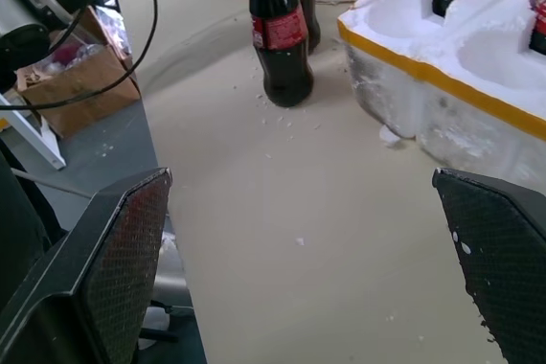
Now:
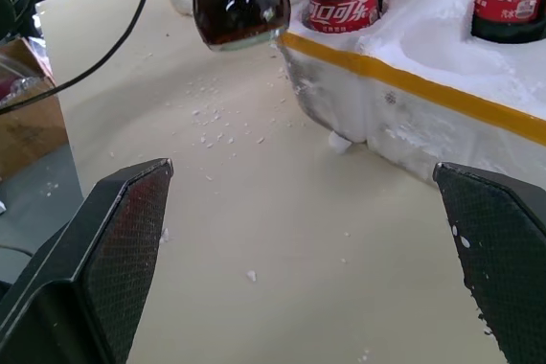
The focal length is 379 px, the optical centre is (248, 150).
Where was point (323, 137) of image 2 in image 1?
[375, 129]
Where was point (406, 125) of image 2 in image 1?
[454, 127]
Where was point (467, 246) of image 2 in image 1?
on the gripper
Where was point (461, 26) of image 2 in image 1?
[519, 39]
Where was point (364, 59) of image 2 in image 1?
[421, 65]
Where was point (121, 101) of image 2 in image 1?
[190, 78]
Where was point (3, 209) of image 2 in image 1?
[63, 164]
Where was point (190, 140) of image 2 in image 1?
[251, 120]
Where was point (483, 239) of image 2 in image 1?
on the gripper
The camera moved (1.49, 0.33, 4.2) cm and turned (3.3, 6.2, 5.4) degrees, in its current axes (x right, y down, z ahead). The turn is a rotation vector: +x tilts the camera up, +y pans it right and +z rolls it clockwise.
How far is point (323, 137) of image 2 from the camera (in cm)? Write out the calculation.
Match in image 1: (375, 129)
Lens distortion: small
With the camera's turn undone = (375, 129) rotated by (-3.3, -6.2, -5.4) degrees = (329, 142)
Shift in x = 329 - 323 = 6 px, too small to triangulate
Depth ≈ 34.1 cm
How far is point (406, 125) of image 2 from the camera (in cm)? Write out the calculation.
Match in image 1: (454, 127)
Lens distortion: small
With the camera's turn undone = (454, 127) rotated by (-3.3, -6.2, -5.4) degrees = (401, 133)
Shift in y = 133 - 125 = 8 px, too small to triangulate
Depth ≈ 24.4 cm
